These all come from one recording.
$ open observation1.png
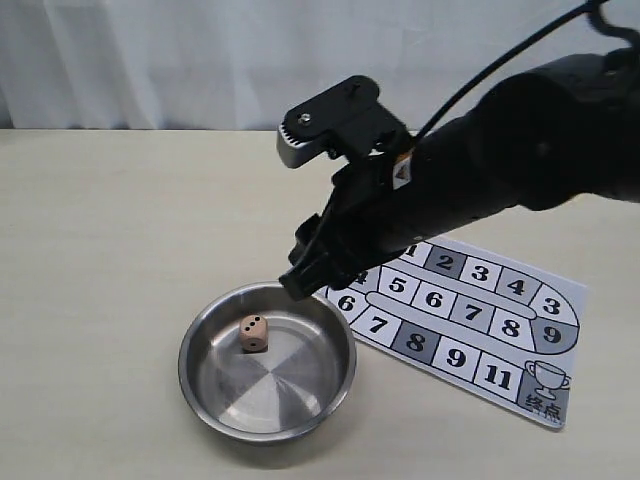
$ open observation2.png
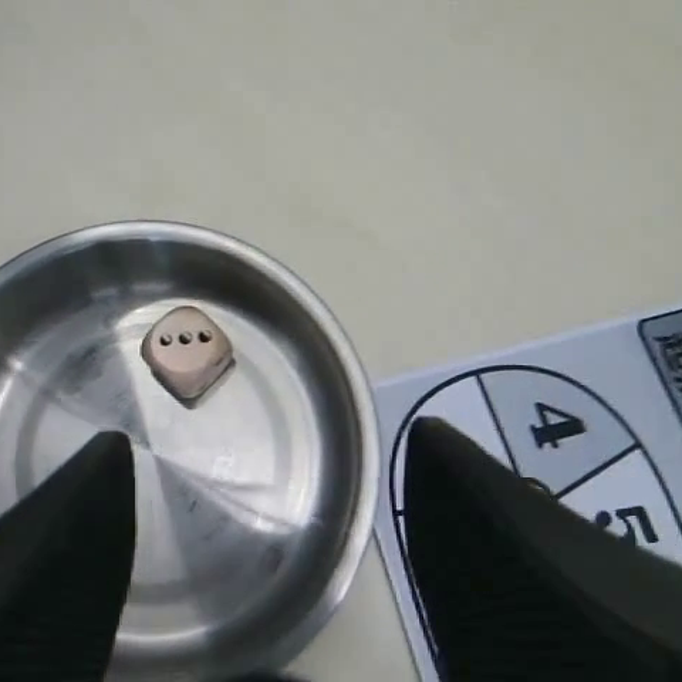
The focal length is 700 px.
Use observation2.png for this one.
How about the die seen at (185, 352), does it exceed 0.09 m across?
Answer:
No.
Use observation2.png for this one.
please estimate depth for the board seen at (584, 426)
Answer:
Approximately 0.305 m.
